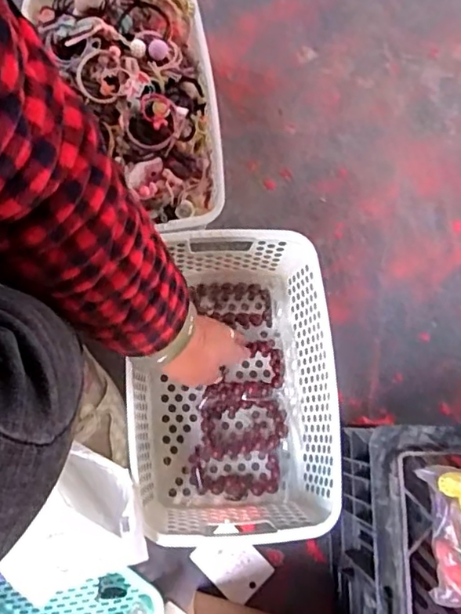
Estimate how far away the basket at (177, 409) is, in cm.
58.8
